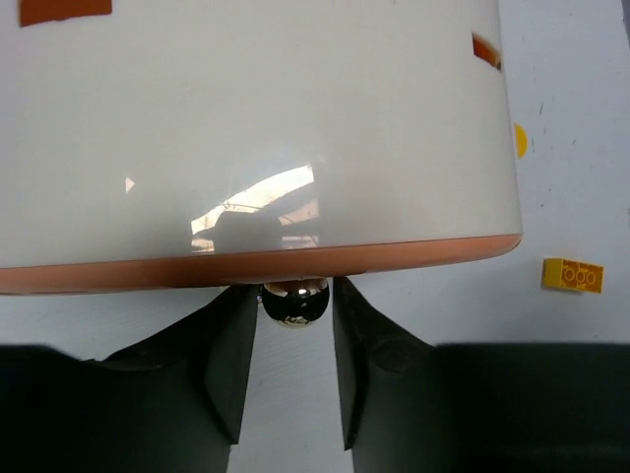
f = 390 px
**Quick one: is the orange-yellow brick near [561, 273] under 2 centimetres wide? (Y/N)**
N

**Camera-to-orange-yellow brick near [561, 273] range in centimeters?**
41.7

